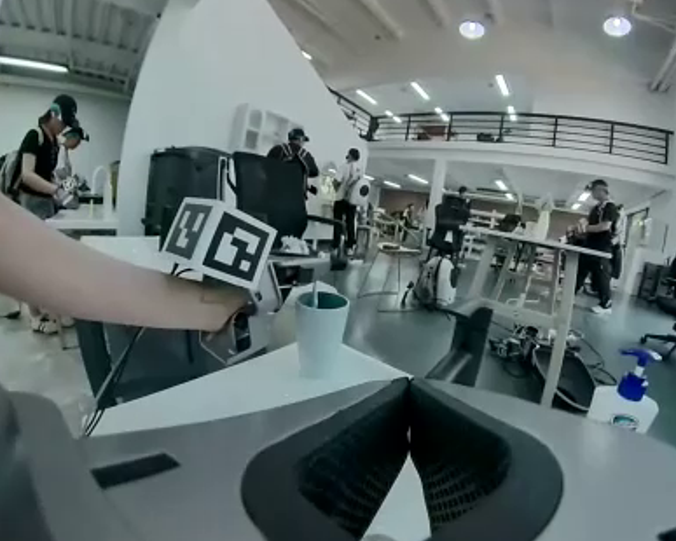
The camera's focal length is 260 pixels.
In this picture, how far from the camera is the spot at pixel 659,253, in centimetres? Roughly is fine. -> 249 centimetres.
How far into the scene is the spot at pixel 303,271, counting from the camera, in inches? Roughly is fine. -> 13 inches.
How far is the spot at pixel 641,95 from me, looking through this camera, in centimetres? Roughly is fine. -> 221 centimetres.
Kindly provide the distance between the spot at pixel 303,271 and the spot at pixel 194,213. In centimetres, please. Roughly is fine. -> 14 centimetres.
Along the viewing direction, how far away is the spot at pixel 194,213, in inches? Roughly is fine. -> 9 inches.
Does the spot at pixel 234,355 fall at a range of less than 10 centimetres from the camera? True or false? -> False.
